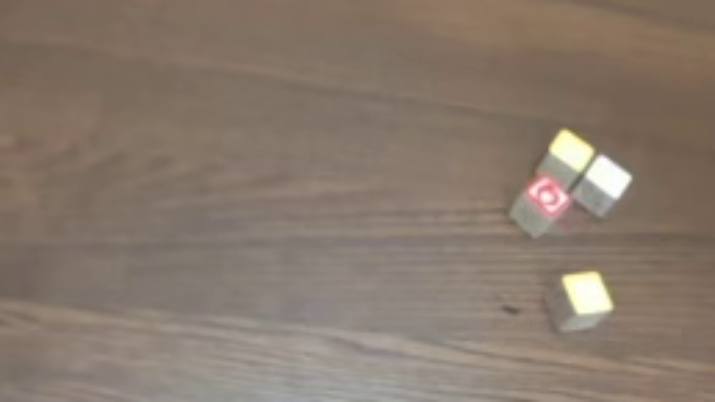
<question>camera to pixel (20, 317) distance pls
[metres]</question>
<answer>0.540 metres</answer>
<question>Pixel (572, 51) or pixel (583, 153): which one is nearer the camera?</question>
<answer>pixel (583, 153)</answer>
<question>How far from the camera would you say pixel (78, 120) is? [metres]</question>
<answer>0.630 metres</answer>
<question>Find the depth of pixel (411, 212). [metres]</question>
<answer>0.658 metres</answer>
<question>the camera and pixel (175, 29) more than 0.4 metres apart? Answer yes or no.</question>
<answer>yes</answer>
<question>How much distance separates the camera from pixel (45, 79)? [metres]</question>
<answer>0.642 metres</answer>
